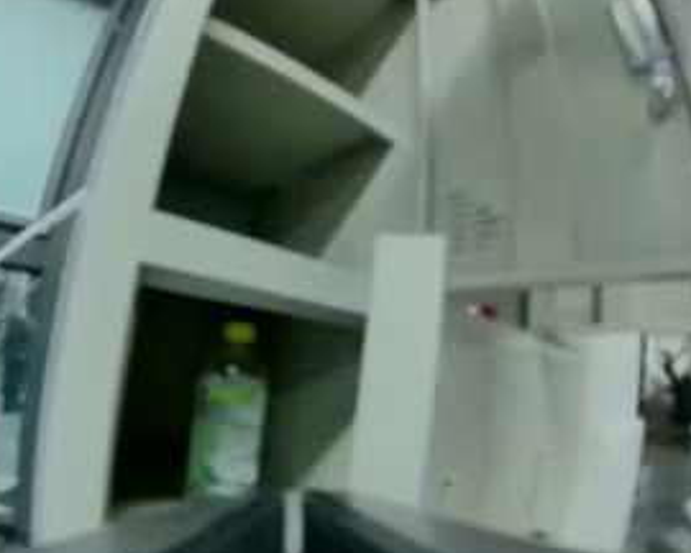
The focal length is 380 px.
What's the depth of the spot at [249, 111] in this frame, in millimeters? Format: JSON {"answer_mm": 413}
how much further back is the spot at [602, 423] compared to the spot at [203, 136]
Answer in millimeters. Format: JSON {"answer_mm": 346}
Q: distance between the spot at [193, 131] and the spot at [198, 270], in millimeters? Format: JSON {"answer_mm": 324}
Which of the spot at [90, 513] and the spot at [193, 131] is the camera farther from? Format: JSON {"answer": "spot at [193, 131]"}
Need depth of the spot at [149, 247] from the camera. Answer in millimeters. Format: JSON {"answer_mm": 195}
How far back from the lens is the spot at [198, 270], in millimeters? Format: JSON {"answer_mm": 213}
Q: distance between the spot at [149, 247] and the spot at [602, 423], in millimeters? Format: JSON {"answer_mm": 1027}
